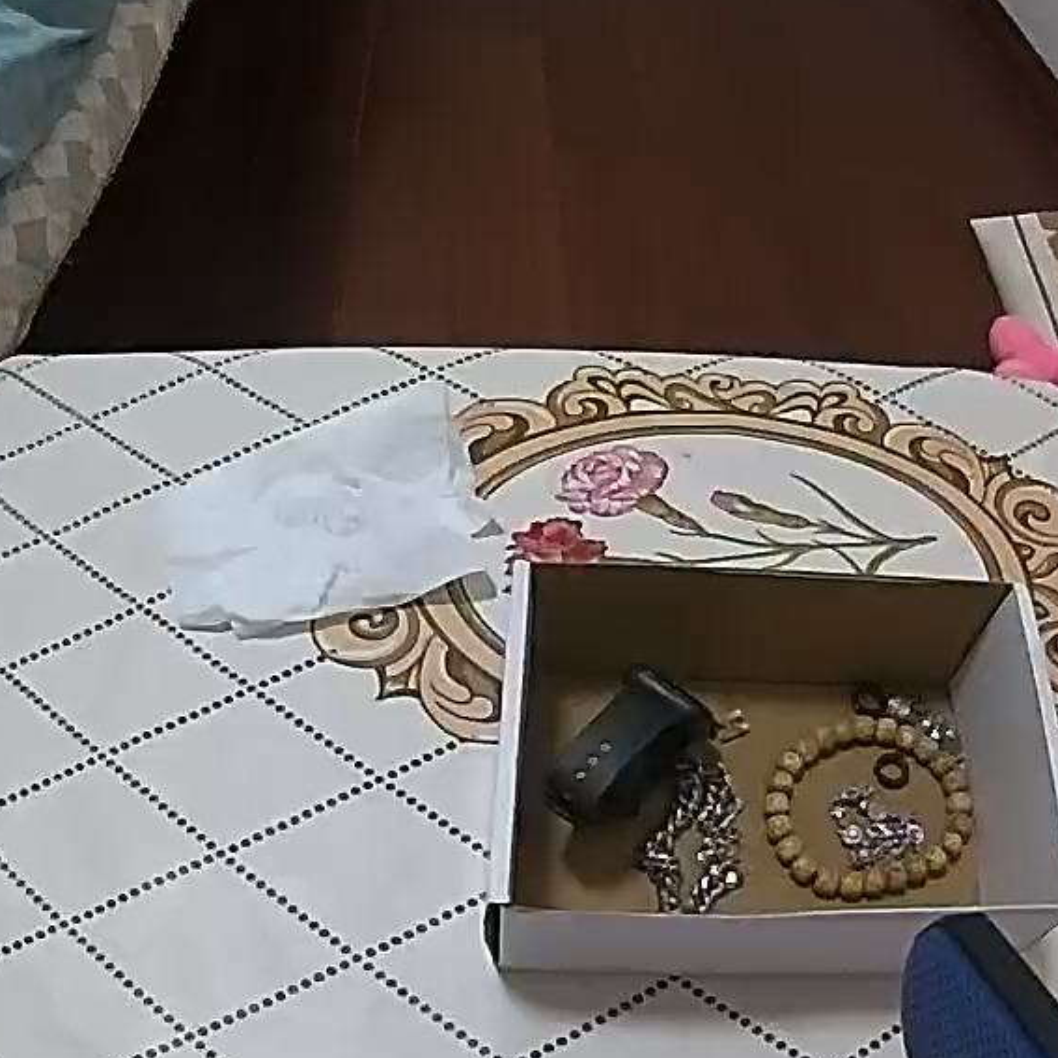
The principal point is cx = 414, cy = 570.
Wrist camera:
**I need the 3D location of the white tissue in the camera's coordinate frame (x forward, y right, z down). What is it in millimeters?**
(464, -30, -31)

